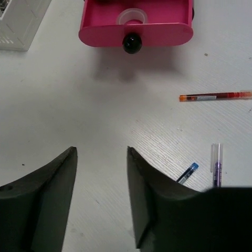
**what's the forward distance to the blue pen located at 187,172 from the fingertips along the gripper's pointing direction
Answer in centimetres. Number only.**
6.3

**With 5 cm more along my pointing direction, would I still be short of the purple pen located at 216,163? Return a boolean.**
True

